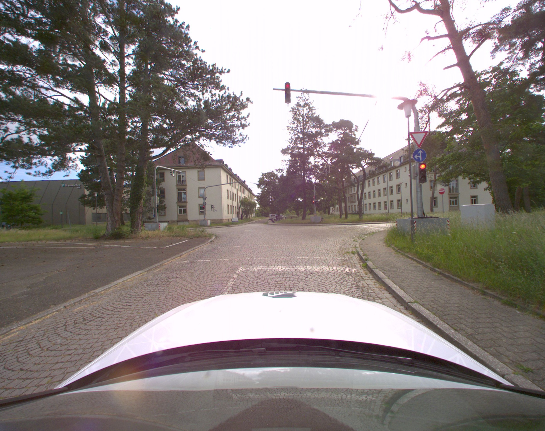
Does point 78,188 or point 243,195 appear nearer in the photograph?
point 78,188

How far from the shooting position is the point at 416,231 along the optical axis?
26.2ft

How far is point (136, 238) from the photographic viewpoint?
14.0 metres

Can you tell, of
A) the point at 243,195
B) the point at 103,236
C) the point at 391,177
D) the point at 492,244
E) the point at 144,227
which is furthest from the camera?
the point at 243,195

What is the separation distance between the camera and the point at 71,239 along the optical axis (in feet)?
45.6

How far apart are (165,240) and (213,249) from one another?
5194mm

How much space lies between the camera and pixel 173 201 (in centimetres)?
4220

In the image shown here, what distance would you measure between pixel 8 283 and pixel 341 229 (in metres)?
18.8

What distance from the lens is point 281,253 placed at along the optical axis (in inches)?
306

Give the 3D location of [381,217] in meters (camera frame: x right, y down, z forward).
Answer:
(15.52, 0.49, 30.00)

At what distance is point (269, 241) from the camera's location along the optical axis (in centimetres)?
1150

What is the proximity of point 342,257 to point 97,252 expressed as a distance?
10440 millimetres

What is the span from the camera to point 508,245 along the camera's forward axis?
11.9 feet

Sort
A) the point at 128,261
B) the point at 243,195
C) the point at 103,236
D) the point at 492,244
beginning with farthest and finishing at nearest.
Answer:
1. the point at 243,195
2. the point at 103,236
3. the point at 128,261
4. the point at 492,244

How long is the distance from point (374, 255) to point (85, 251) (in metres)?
12.5

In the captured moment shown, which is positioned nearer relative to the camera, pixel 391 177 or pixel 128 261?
pixel 128 261

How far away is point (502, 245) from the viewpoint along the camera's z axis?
3.82 m

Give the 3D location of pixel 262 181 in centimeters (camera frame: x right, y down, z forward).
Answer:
(-340, -812, 5071)

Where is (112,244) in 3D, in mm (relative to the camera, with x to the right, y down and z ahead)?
(-9267, 1676, 11530)

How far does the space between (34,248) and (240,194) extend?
54163 millimetres

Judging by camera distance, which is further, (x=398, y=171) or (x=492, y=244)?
(x=398, y=171)

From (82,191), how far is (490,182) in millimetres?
60901

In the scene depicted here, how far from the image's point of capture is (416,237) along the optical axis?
7171 millimetres
